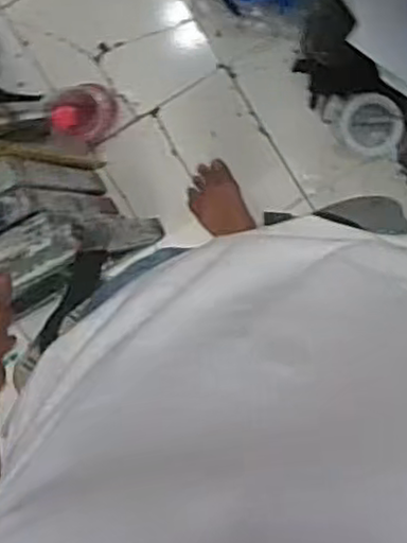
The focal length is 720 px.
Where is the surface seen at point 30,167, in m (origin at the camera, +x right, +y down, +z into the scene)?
(-0.246, -0.153, 1.057)

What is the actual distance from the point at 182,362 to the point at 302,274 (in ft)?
0.298

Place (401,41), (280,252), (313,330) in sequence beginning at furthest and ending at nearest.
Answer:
(401,41)
(280,252)
(313,330)

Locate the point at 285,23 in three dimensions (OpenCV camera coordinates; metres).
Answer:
(0.137, -0.422, 1.173)

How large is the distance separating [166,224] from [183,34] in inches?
13.97

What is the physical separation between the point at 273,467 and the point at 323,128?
3.764 feet

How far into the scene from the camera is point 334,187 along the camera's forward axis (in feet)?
4.466

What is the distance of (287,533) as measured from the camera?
9.22 inches

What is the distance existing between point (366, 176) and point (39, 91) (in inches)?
24.79

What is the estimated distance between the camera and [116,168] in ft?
4.448

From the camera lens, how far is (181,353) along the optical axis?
0.344 m

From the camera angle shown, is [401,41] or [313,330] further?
[401,41]

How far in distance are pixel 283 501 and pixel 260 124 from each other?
1.150 m

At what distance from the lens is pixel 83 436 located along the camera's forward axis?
30.8 cm

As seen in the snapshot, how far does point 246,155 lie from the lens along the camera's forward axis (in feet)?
4.431

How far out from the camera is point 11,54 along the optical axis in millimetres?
1294

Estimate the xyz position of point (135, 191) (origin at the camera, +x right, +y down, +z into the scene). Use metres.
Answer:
(-0.126, -0.153, 1.365)

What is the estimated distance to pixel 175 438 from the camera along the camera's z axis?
0.940ft

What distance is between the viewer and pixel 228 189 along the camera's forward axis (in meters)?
1.362

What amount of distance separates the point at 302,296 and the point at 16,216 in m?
0.656

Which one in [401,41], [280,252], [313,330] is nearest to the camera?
[313,330]
